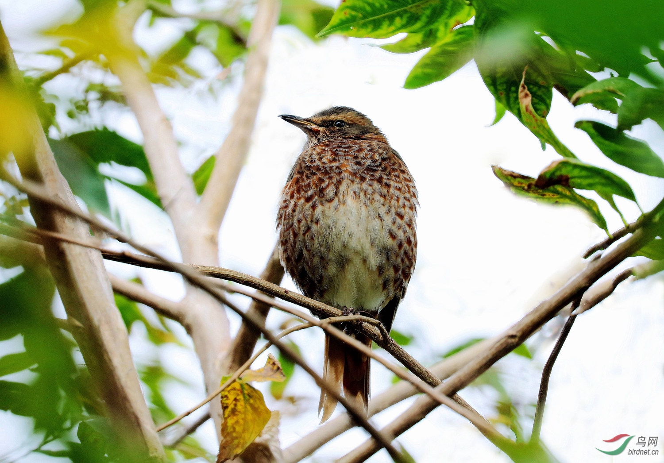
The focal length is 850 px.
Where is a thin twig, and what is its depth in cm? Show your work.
Pixel: (548, 376)
Edges: (529, 443), (577, 301)
Size in pixels = sqrt((577 - 529)^2 + (443 - 301)^2) = 150 px
True size ≈ 8.6 cm
Depth = focal length * true size / size in pixels = 850 * 8.6 / 150 = 48.7 cm
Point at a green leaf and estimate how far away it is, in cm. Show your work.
Pixel: (511, 60)
Edges: (483, 3), (541, 116)
Size in pixels = sqrt((541 - 483)^2 + (116 - 3)^2) = 127 px
True size ≈ 7.2 cm
Depth = focal length * true size / size in pixels = 850 * 7.2 / 127 = 48.2 cm
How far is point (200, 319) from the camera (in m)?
0.696
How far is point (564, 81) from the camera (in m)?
0.486
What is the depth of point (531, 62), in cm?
48.0
